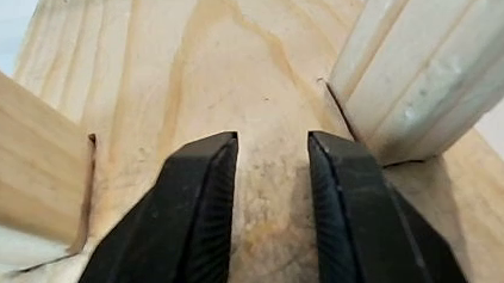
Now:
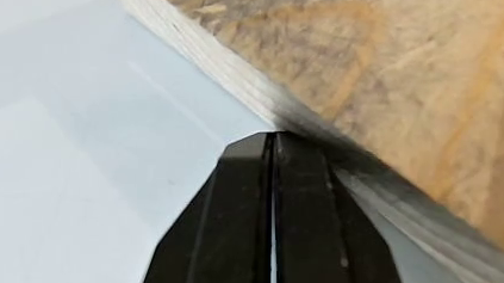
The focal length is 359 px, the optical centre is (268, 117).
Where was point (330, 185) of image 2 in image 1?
on the gripper
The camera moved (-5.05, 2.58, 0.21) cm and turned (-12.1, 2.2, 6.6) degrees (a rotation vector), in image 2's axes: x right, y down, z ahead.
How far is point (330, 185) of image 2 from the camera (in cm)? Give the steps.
Same point in image 1: it moves with the camera, so can't triangulate
Estimated depth ≈ 6.8 cm
